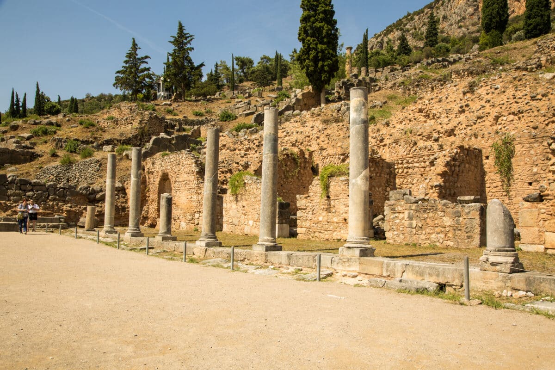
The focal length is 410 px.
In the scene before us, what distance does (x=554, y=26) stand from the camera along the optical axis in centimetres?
5416

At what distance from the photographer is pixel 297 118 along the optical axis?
32.5m

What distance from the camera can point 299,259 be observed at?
35.3 feet

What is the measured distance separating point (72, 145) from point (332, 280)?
3339 centimetres

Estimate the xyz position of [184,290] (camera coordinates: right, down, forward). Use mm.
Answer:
(-1793, 2033, 7887)

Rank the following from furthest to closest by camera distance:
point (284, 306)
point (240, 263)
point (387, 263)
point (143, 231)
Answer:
1. point (143, 231)
2. point (240, 263)
3. point (387, 263)
4. point (284, 306)

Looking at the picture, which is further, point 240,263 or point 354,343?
point 240,263

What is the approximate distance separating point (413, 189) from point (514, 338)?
554 inches

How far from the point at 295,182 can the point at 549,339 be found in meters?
19.2

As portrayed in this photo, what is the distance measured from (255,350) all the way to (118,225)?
84.7 ft

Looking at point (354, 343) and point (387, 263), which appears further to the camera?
point (387, 263)

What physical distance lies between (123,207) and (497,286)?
25715 mm

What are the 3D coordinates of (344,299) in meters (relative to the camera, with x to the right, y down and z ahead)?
(1.18, 2.02, 7.22)

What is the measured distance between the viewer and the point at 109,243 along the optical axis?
1809cm

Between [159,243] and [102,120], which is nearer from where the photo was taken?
[159,243]

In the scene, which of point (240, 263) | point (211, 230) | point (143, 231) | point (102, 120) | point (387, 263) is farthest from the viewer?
point (102, 120)

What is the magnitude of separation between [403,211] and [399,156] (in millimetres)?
5952

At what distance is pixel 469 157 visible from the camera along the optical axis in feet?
58.7

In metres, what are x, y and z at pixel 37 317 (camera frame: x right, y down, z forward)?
(-3.35, 1.84, 5.72)

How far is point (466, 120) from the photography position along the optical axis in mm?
20281

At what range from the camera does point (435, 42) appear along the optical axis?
7406 cm

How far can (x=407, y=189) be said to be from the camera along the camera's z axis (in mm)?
14555

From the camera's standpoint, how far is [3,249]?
14.0 metres
